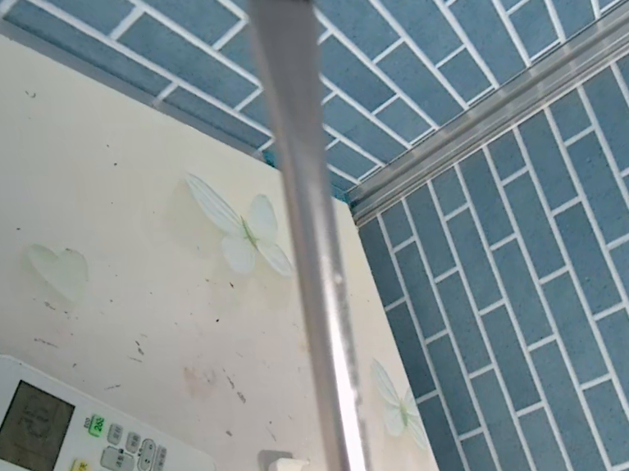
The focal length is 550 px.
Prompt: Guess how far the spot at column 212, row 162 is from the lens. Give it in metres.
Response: About 0.532 m

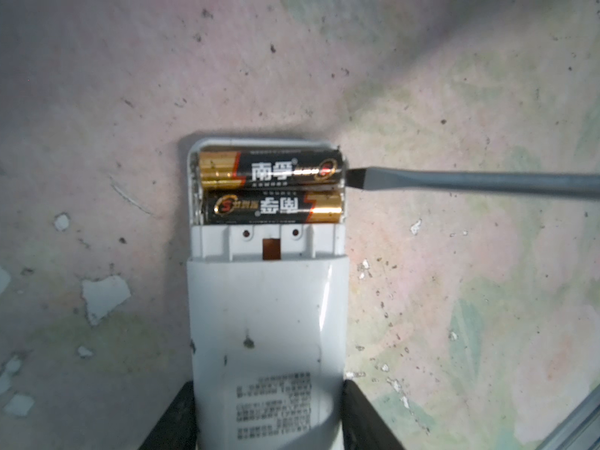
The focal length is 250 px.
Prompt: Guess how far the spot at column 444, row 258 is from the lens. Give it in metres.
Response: About 0.134 m

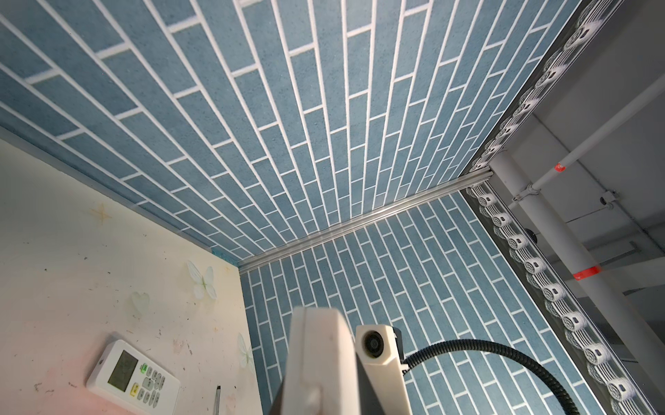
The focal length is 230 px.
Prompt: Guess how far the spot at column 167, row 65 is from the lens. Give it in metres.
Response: About 0.283 m

